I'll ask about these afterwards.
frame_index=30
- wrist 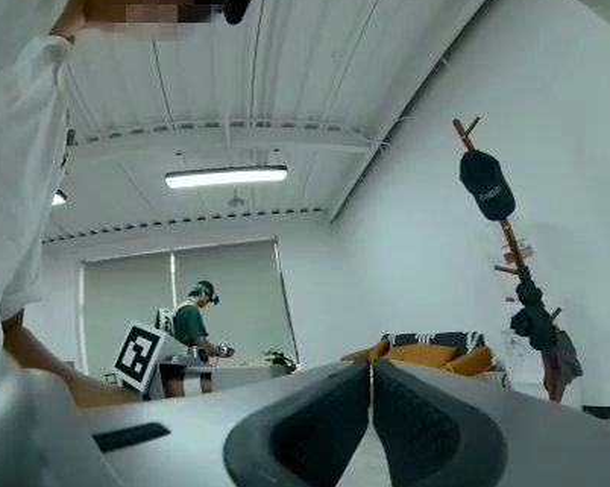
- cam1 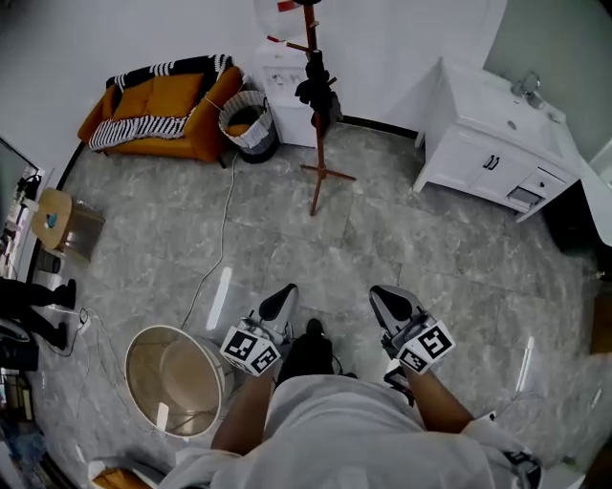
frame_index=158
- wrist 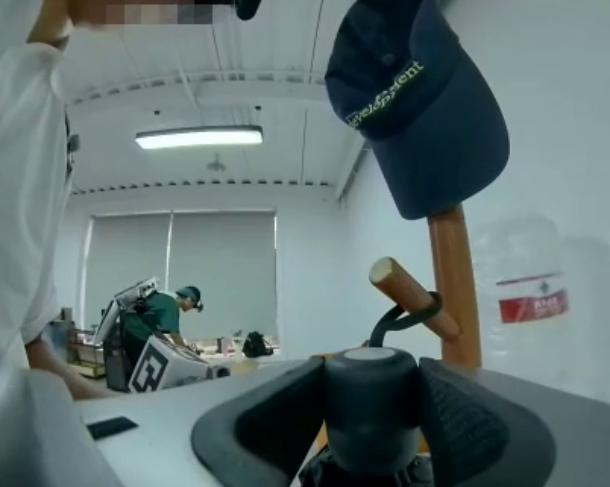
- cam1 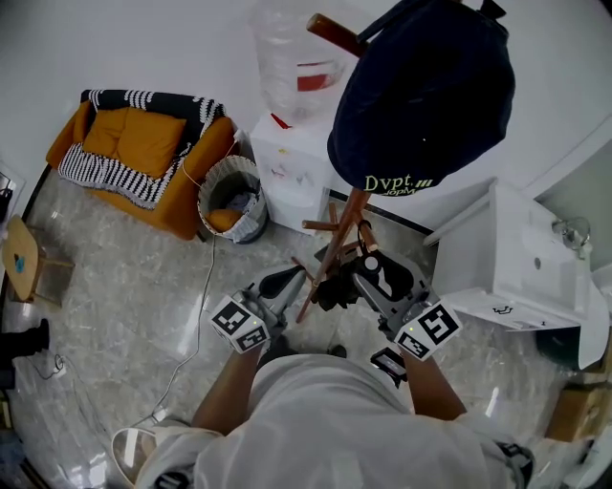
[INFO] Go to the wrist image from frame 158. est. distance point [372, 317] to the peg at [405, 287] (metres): 2.41
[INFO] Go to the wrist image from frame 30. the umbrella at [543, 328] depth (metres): 0.43
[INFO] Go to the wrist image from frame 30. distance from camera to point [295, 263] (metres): 4.01
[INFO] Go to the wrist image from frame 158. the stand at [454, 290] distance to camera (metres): 0.14
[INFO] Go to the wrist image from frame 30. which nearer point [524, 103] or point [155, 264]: point [524, 103]
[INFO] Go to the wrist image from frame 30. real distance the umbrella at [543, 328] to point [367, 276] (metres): 2.81
